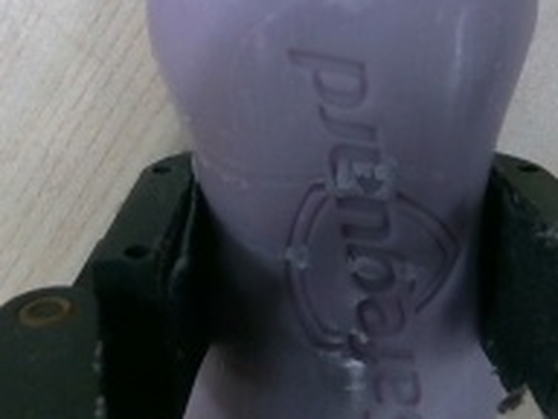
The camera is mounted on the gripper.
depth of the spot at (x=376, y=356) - 84 mm.
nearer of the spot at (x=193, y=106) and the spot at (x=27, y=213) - The spot at (x=193, y=106).
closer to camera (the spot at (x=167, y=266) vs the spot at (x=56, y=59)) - The spot at (x=167, y=266).
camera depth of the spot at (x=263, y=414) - 89 mm.
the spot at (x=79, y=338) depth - 64 mm.
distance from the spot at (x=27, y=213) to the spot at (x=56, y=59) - 28 mm.
